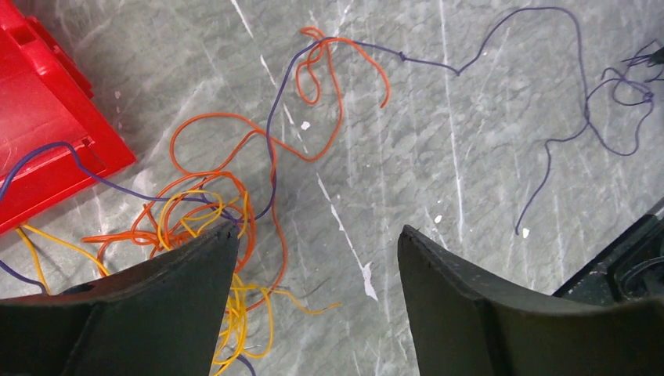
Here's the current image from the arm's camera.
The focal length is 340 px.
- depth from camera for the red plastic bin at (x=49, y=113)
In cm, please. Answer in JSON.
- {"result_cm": 20.4}
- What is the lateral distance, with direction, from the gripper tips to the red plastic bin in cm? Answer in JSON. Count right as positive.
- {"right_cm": -16.6}
